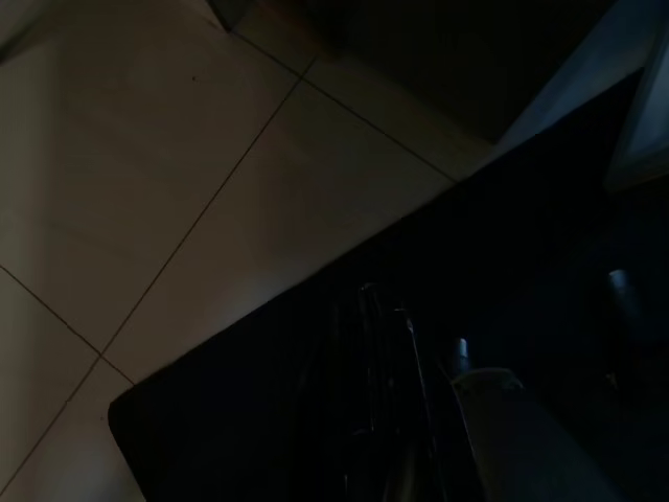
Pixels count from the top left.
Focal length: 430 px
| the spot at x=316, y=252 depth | 696 mm |
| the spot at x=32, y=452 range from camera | 723 mm |
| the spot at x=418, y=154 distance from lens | 687 mm |
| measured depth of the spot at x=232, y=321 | 702 mm |
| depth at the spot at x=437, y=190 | 677 mm |
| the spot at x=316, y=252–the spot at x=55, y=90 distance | 619 mm |
